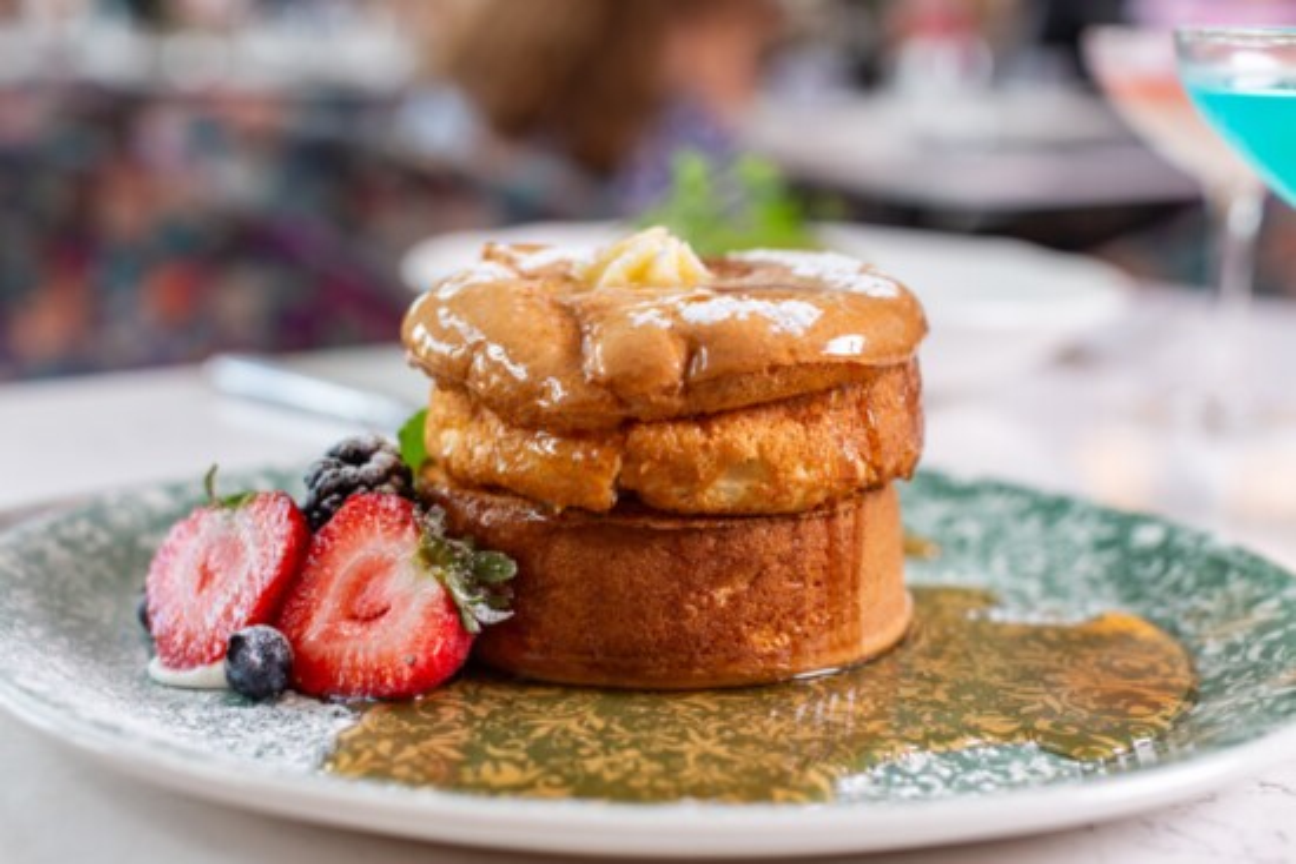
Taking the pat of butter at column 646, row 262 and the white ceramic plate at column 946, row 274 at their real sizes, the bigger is the white ceramic plate.
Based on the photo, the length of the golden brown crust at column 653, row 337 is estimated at 11.0cm.
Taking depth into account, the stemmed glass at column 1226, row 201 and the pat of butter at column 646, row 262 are 37.1cm apart.
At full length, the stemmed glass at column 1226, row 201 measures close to 13.1cm.
